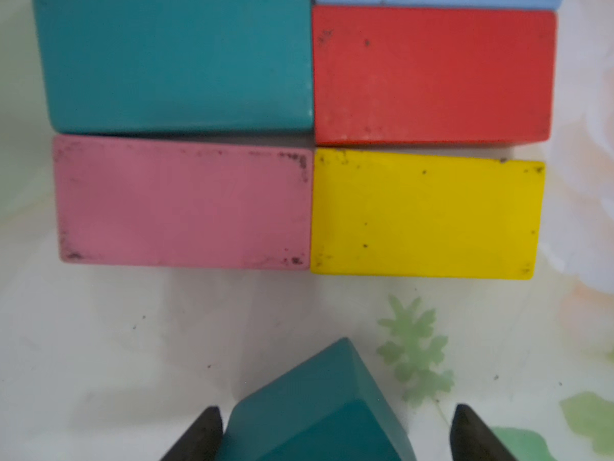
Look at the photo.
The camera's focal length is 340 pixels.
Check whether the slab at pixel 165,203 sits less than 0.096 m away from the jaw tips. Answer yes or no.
yes

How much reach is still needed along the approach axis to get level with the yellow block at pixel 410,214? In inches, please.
0.7 in

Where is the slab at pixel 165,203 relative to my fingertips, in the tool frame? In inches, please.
left: 1.6 in, then up: 2.2 in, then forward: 0.6 in

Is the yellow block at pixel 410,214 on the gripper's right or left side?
right

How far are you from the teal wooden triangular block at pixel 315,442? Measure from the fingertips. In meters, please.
0.023 m

